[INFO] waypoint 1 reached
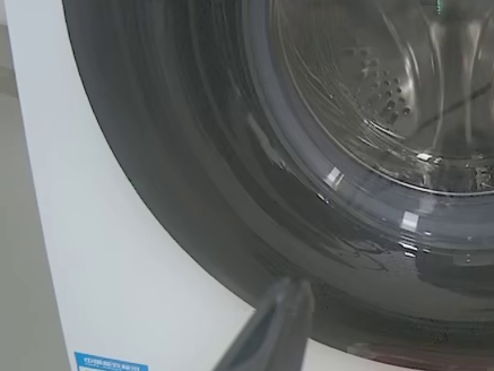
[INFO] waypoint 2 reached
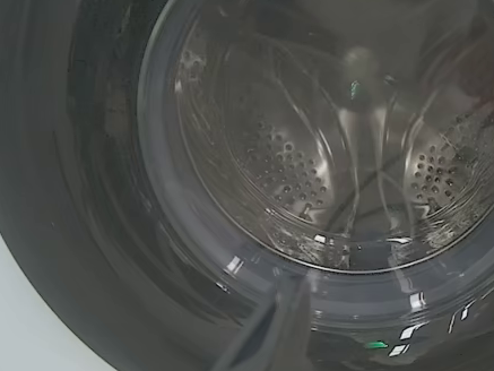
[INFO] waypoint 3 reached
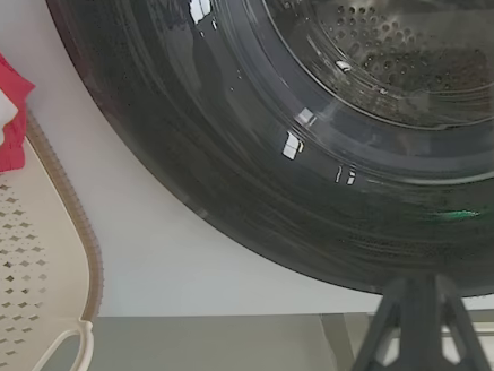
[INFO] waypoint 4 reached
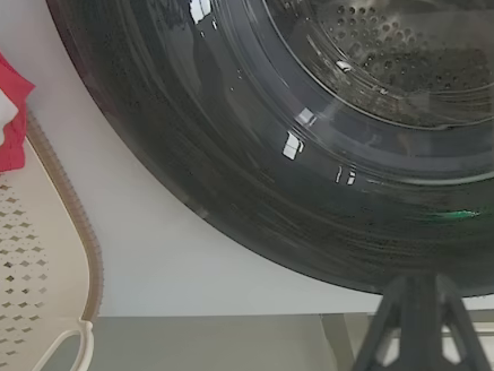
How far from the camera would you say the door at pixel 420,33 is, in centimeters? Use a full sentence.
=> The door at pixel 420,33 is at a depth of 43.0 centimetres.
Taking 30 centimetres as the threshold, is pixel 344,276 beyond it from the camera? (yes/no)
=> Yes
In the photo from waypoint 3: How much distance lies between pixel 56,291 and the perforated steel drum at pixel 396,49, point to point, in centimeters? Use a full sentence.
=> As the crow flies, pixel 56,291 to the perforated steel drum at pixel 396,49 is 37.1 centimetres.
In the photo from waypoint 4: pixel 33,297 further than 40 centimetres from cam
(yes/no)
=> Yes
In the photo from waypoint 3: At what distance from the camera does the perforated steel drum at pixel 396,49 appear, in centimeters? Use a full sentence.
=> The distance from the camera to the perforated steel drum at pixel 396,49 is 44.1 centimetres.
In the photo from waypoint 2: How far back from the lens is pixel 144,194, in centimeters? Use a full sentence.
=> From the look of it, pixel 144,194 is 44.8 centimetres from the camera.
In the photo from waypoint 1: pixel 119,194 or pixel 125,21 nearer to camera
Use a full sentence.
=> In the comparison between pixel 119,194 and pixel 125,21, the closer to the camera is pixel 125,21.
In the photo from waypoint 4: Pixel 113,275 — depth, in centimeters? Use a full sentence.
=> Pixel 113,275 lies at roughly 55.4 centimetres from the camera.
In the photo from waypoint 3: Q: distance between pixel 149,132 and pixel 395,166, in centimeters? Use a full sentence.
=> The straight-line distance between pixel 149,132 and pixel 395,166 is 19.2 centimetres.
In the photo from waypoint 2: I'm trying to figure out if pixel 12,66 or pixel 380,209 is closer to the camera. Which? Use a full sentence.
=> Comparing how far pixel 12,66 and pixel 380,209 are from the camera, the nearer is pixel 12,66.
